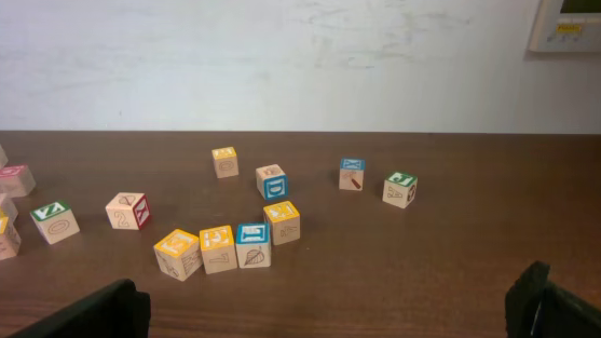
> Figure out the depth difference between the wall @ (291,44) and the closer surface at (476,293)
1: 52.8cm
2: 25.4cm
2
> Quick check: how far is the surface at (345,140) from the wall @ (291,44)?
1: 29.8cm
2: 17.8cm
2
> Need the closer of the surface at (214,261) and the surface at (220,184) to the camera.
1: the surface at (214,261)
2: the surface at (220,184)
1
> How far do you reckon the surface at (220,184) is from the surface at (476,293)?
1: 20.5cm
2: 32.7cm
2
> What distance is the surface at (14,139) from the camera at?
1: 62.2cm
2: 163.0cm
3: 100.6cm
1
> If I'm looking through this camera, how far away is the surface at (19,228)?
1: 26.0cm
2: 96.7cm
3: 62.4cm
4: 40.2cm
4
